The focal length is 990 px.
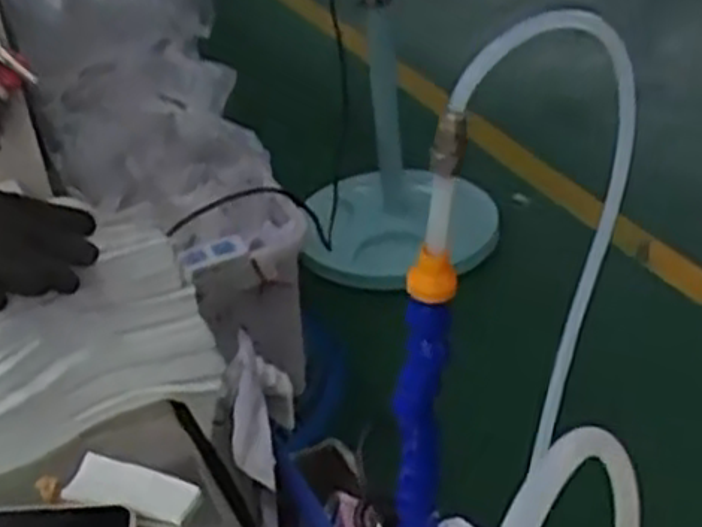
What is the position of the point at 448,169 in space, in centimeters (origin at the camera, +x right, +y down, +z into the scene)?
(3.8, -3.7, 38.8)

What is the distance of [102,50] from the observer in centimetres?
169.8

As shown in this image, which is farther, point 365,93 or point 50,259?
point 365,93

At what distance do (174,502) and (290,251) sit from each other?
81.3 cm

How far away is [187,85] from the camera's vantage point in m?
1.613

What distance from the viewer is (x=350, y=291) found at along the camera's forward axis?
1.948m

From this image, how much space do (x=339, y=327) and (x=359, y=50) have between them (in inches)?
21.43

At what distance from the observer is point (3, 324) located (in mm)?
620

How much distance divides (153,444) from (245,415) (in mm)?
371

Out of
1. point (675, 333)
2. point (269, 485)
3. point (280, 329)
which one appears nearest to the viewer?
point (269, 485)

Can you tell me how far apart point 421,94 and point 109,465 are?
2.127 metres

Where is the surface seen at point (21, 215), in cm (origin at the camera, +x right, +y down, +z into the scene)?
(-21.6, -3.1, 64.8)

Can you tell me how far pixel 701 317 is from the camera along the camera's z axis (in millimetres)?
1784

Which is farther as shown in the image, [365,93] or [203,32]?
[365,93]

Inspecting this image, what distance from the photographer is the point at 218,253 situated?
4.515 ft

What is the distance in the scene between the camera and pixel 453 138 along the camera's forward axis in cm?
37.5

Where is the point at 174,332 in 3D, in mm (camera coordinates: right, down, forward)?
(-120, 47, 674)

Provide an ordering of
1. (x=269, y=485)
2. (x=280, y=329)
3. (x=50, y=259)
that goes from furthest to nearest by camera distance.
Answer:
(x=280, y=329) > (x=269, y=485) > (x=50, y=259)

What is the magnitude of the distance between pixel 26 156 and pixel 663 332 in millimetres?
1310

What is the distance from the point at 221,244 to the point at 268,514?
1.482 ft

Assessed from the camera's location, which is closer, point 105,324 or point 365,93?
point 105,324

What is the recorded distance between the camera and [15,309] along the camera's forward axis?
63.0 cm

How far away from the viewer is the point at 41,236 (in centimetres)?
62.8
